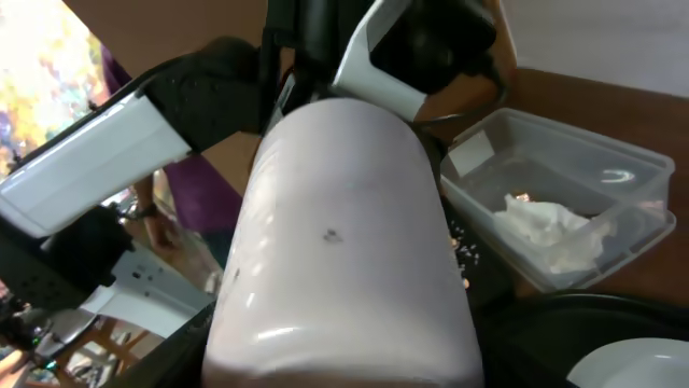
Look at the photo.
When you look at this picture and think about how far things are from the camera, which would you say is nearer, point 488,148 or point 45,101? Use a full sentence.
Out of point 488,148 and point 45,101, closest to the camera is point 488,148.

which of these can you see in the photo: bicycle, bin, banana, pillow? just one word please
bin

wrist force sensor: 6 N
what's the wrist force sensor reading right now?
the wrist force sensor reads 6 N.

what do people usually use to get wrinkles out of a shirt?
a clothes iron

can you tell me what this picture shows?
it's a tilted close-up of a smooth, pale rounded part, with white and black robot arm pieces behind it and a clear plastic bin off to the right.

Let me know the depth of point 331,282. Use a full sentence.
The camera's distance to point 331,282 comes out to 7.0 cm.

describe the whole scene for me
a big pale rounded part fills the middle of the view, with white and black robot arm pieces around it. on the right there's a clear plastic bin with something white and crumpled inside, and part of a white round dish below it. on the left, someone in purple is partly visible in a bright, cluttered background.

